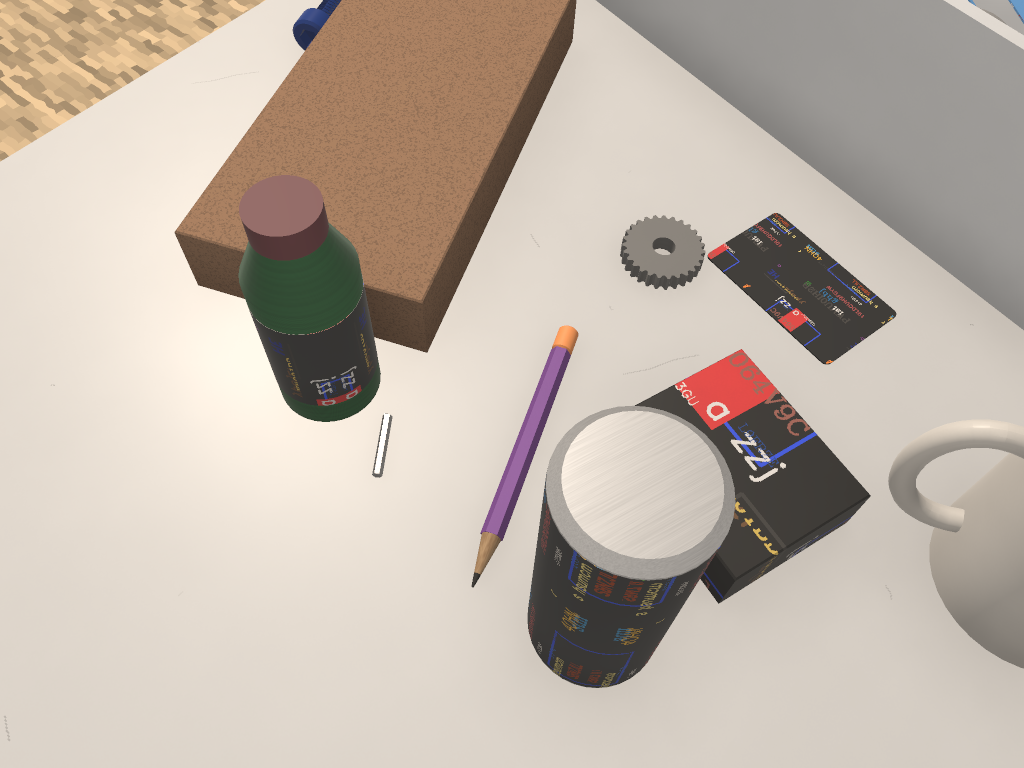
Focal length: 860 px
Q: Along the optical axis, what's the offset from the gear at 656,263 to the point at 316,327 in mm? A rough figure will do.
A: -105 millimeters
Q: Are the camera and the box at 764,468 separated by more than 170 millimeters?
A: yep
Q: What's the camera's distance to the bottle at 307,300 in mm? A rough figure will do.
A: 326 millimeters
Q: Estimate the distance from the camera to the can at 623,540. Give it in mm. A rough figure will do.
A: 229 millimeters
